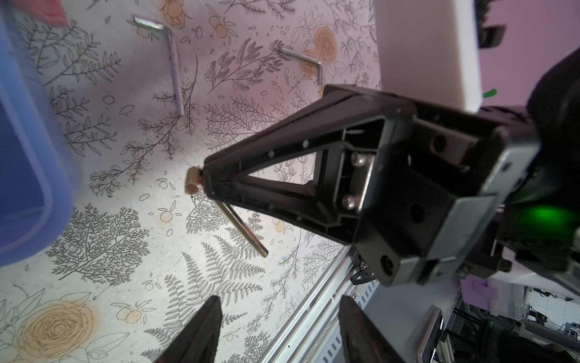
Give the straight-line distance between the silver bolt at (357, 158) and the tool tip. (Unit: cm) Roughly is fine.
7

